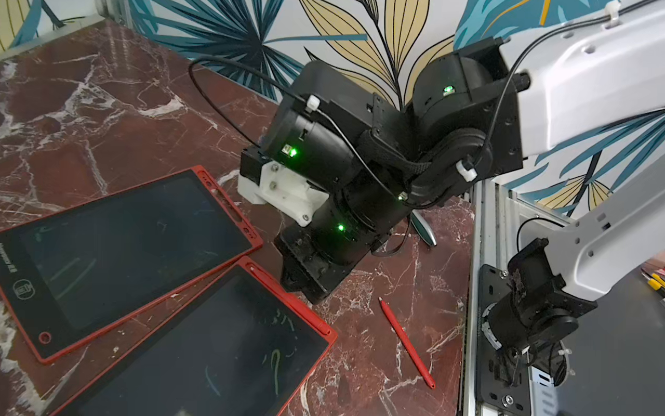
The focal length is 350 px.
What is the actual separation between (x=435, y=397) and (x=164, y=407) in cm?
27.6

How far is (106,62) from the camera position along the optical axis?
0.592m

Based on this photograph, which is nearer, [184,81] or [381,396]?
[381,396]

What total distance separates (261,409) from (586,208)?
2.211ft

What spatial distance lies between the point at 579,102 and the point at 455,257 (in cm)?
35.6

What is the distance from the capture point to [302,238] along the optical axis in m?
0.317

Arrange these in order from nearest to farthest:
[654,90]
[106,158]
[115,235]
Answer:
[654,90]
[115,235]
[106,158]

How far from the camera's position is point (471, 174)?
215mm

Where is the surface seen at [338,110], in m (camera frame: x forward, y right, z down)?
(0.226, 0.006, -0.057)

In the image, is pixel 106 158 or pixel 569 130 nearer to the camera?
pixel 569 130

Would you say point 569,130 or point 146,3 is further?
point 146,3

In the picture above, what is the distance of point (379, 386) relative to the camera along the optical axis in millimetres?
375

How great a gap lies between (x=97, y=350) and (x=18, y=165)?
0.239 metres

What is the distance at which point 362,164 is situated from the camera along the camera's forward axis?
246 millimetres

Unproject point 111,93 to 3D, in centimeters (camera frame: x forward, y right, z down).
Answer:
(55.3, -30.9, -15.0)

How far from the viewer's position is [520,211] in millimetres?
633

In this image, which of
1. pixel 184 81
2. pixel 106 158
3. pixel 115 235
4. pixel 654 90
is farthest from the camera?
pixel 184 81

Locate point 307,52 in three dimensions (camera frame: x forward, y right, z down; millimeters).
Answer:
(642, -38, -254)

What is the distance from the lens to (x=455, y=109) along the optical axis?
0.688 ft

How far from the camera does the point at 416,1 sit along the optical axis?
528mm

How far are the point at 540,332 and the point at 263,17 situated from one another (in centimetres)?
61.4

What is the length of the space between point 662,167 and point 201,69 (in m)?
0.656

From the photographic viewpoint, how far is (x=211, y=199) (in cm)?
47.5
